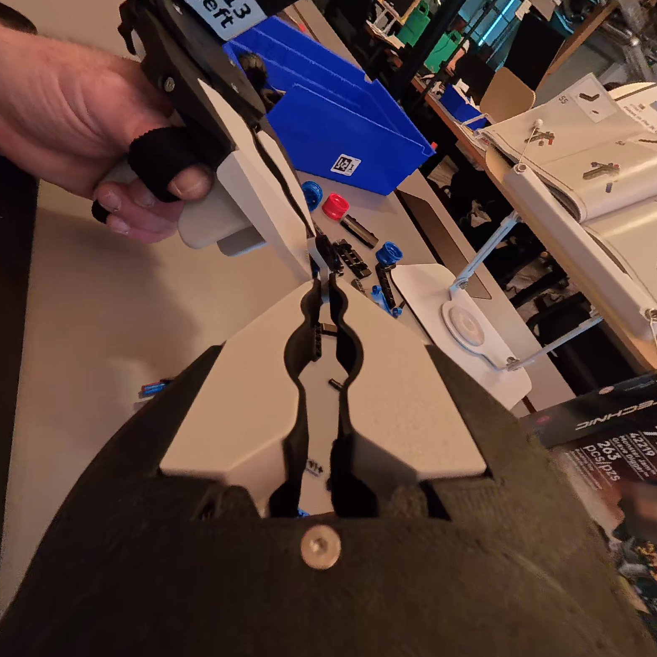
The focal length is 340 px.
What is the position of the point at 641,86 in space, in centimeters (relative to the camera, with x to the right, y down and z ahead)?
(37.3, -28.9, 39.5)

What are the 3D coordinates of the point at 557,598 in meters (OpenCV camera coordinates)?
(0.030, 0.036, 0.047)

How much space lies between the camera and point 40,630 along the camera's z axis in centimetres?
4.5

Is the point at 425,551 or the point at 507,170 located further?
the point at 507,170

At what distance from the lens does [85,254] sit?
23.1cm

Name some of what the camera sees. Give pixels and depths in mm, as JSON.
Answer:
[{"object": "white stand", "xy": [462, 325], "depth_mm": 452}, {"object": "open instruction booklet", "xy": [619, 173], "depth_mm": 323}]

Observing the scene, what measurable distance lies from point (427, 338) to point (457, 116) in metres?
2.211

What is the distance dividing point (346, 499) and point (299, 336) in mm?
173

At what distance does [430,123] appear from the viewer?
230.5 cm

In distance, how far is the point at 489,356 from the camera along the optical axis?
45.4cm

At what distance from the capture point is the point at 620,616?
49 millimetres

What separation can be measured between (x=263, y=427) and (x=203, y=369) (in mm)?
25

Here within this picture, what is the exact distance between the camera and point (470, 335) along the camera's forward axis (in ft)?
1.465

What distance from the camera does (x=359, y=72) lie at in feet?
1.883

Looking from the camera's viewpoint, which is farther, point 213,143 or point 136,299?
point 136,299

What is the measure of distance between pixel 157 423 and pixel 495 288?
669mm

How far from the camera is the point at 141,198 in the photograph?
185 millimetres
